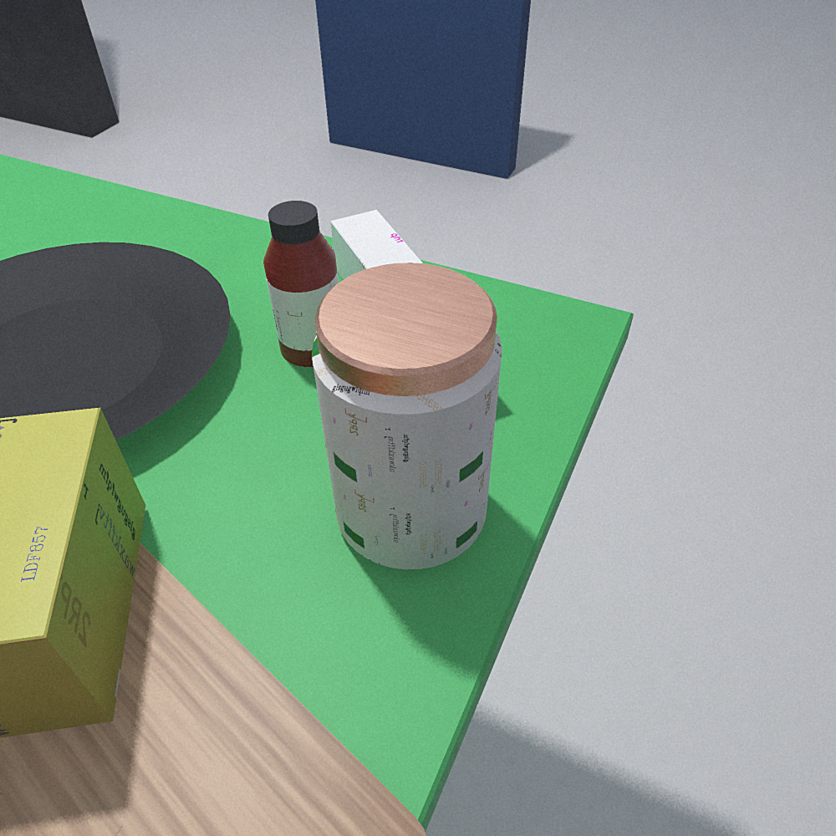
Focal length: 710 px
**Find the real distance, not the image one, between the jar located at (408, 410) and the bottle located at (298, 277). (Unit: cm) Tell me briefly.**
18.8 cm

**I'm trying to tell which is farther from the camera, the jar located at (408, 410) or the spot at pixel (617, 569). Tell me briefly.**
It's the spot at pixel (617, 569).

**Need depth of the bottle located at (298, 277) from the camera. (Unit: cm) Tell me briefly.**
Depth: 44.0 cm.

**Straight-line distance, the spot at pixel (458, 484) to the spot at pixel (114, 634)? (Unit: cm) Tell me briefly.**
Estimated: 17.7 cm.

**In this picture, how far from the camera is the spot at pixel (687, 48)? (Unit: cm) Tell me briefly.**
Close to 275.4 cm.

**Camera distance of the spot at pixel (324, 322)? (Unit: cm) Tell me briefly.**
It's roughly 29.9 cm from the lens.

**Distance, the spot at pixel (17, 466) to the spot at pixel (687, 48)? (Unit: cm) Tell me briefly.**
It comes to 309.0 cm.

